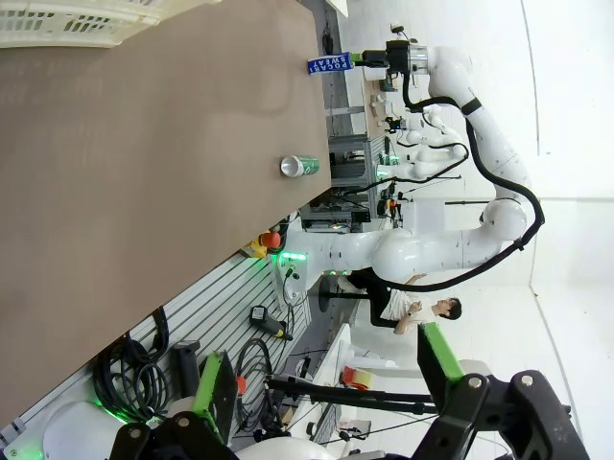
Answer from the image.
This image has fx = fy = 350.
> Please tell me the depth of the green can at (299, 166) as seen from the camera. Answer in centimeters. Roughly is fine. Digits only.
80
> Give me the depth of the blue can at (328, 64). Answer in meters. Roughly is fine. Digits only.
0.92
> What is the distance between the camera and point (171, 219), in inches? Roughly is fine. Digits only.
18
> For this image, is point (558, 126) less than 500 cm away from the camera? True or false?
true
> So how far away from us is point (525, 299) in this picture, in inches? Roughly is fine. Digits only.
143
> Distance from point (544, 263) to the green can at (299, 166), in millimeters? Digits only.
4248
